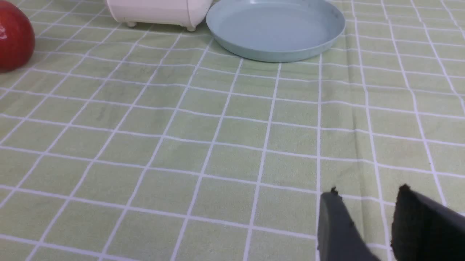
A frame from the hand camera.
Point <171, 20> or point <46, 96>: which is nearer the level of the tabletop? point <46, 96>
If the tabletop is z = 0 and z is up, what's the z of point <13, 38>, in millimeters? 43 mm
